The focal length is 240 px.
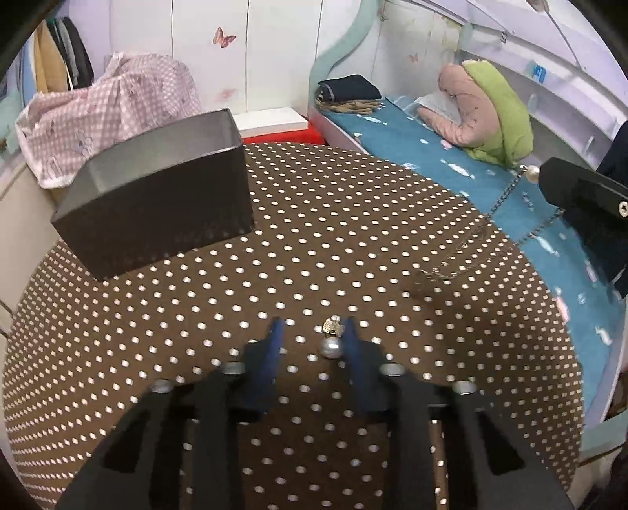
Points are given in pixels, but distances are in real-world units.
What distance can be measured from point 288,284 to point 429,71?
2.00m

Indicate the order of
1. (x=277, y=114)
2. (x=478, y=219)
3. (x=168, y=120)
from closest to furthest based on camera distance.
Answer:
(x=478, y=219) < (x=168, y=120) < (x=277, y=114)

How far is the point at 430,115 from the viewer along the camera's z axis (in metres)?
1.11

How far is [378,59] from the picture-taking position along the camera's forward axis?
112.2cm

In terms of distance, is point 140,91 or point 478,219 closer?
point 478,219

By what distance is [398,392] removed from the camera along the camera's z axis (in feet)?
0.21

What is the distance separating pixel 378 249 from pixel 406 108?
1597 millimetres

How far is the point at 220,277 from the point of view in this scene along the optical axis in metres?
0.15

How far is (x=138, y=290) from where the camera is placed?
0.449 ft

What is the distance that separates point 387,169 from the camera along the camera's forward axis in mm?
241

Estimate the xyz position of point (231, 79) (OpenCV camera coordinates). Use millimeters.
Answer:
(-466, -1026, 1007)

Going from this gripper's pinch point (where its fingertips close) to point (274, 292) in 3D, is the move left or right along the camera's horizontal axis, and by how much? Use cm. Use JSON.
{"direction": "left", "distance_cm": 2.5}

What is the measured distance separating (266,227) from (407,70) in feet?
5.96

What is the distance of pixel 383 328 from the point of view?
134 millimetres

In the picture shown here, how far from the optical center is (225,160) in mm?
124

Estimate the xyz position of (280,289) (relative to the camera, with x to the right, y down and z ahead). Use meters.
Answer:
(-0.022, 0.016, 0.147)

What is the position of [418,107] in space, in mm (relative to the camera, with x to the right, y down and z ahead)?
(634, -960, 1178)

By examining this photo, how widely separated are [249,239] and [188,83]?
1202 millimetres

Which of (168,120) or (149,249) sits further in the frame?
(168,120)

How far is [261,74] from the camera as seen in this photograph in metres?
1.05

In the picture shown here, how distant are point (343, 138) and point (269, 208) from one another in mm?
1019

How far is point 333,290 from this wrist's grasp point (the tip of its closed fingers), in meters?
0.03

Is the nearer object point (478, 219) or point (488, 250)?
point (488, 250)

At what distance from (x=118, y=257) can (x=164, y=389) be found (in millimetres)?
126

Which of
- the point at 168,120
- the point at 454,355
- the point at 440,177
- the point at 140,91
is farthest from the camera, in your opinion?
the point at 440,177

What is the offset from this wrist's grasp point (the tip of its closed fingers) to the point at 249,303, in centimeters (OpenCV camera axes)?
(-3.9, -1.1, 0.9)

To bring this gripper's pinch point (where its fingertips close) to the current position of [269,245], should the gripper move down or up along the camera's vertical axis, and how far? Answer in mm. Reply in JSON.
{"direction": "up", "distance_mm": 47}
